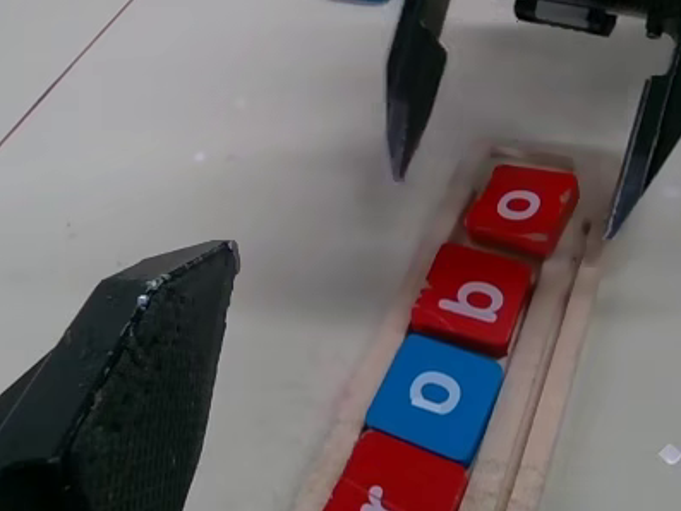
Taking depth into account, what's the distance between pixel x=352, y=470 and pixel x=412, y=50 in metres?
approx 0.134 metres

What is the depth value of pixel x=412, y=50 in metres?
Approximately 0.221 metres.

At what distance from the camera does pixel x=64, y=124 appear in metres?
Its depth is about 0.294 metres.

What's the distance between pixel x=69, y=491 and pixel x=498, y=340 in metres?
roughly 0.146 metres

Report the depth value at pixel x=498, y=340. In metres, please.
Approximately 0.191 metres.

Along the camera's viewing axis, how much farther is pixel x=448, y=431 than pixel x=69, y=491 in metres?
I'd say 0.117 metres.

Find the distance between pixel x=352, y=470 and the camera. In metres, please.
The camera is 0.177 metres from pixel x=352, y=470.

